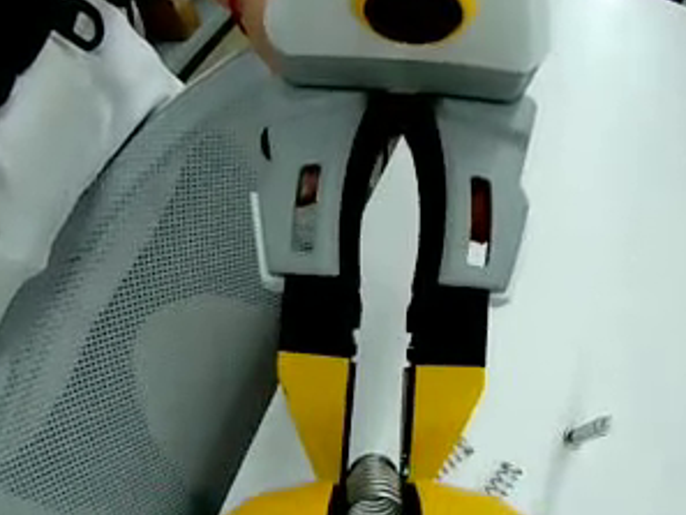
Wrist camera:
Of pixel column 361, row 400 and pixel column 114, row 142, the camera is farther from pixel column 361, row 400.
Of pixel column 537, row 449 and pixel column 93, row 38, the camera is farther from pixel column 537, row 449.
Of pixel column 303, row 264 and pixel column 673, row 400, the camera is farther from pixel column 673, row 400.
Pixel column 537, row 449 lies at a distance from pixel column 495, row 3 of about 28 centimeters.
